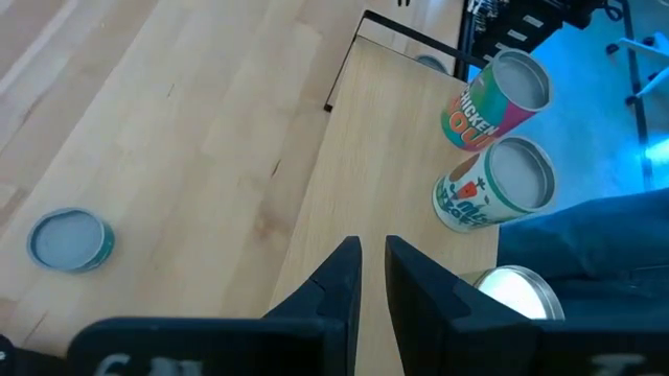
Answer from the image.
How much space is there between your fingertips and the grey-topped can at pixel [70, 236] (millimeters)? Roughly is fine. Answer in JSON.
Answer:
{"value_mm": 364}
